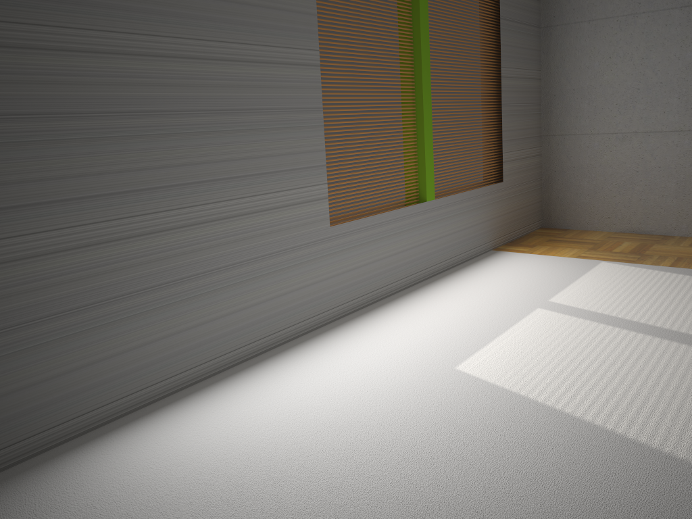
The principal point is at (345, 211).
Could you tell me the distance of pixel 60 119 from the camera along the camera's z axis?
8.54ft

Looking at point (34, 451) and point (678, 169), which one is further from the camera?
point (678, 169)

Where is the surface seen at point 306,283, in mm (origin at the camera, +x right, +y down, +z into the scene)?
(-258, 469, 3901)

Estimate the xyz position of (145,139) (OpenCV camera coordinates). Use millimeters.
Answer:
(-984, -354, 2932)

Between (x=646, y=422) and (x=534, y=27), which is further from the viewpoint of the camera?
(x=534, y=27)

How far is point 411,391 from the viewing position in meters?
3.00

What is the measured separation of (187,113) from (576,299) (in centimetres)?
300

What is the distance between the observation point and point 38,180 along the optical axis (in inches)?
100

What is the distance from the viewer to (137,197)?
291 centimetres

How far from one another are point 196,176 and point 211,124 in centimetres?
30

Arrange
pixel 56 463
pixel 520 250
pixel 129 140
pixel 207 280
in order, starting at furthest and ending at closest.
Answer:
pixel 520 250, pixel 207 280, pixel 129 140, pixel 56 463

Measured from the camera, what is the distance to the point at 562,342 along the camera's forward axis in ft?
11.6

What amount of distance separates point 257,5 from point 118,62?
3.26ft

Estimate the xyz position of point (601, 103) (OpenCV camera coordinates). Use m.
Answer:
(2.79, -1.18, 6.51)

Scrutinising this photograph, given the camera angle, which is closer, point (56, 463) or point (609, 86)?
point (56, 463)

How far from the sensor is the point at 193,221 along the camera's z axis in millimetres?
3179

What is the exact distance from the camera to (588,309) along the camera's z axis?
4.09 meters

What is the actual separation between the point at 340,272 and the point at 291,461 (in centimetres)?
185

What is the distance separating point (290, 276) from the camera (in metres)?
3.78

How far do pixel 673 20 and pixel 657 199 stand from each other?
1.82m

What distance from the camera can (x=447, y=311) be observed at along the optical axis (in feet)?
13.8

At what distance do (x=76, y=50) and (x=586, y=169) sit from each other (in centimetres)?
565

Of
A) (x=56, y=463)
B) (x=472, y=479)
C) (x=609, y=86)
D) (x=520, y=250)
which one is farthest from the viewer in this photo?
(x=609, y=86)
